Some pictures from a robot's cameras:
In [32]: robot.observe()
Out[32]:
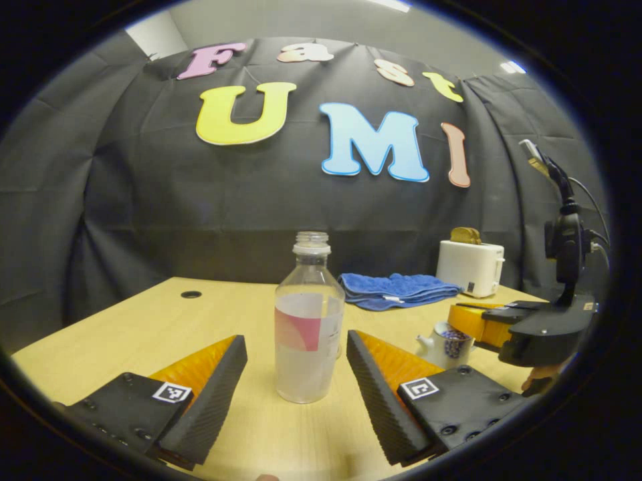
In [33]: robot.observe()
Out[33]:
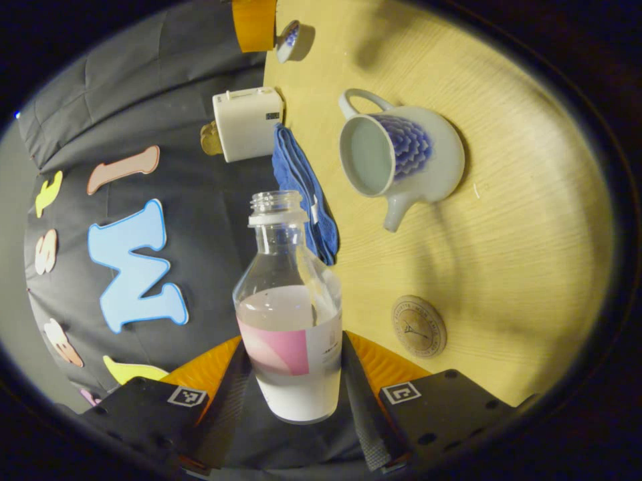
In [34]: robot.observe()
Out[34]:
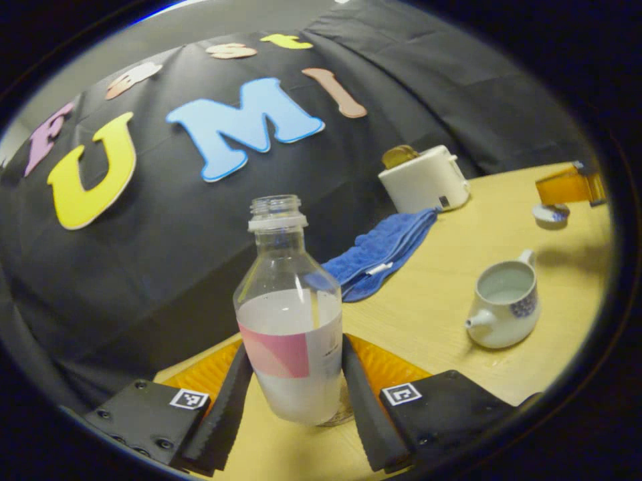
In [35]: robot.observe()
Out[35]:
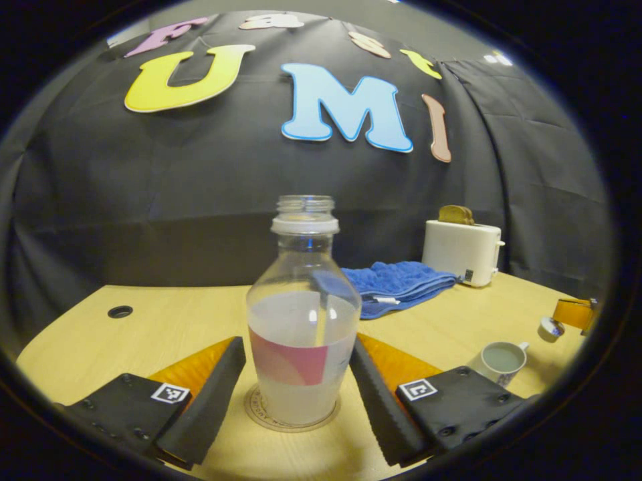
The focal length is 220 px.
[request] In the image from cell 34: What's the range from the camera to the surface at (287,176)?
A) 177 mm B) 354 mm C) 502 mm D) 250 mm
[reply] C)
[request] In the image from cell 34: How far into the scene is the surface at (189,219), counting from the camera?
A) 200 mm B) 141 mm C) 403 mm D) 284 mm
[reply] C)
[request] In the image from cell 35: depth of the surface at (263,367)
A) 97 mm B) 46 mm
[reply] A)
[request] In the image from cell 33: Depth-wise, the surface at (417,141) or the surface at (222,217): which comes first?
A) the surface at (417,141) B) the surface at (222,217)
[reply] A)
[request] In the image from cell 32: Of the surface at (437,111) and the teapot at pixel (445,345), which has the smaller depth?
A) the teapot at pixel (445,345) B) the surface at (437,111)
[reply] A)
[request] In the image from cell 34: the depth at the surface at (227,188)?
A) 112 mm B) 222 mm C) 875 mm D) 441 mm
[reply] D)
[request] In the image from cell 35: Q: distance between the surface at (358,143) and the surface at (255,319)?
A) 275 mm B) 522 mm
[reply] B)
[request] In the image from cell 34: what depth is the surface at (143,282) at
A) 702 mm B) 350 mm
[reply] B)
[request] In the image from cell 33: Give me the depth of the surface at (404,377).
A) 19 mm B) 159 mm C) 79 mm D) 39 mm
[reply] C)
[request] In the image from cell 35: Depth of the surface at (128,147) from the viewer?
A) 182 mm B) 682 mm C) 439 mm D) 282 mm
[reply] D)
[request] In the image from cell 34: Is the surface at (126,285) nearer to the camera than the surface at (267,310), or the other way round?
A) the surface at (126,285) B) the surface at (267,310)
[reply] B)
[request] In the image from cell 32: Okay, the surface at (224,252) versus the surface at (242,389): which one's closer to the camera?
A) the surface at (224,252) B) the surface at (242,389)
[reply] B)
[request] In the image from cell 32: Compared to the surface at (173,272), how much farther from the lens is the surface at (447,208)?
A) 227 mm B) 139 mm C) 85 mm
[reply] B)
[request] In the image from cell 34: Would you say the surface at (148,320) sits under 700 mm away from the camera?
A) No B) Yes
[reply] B)
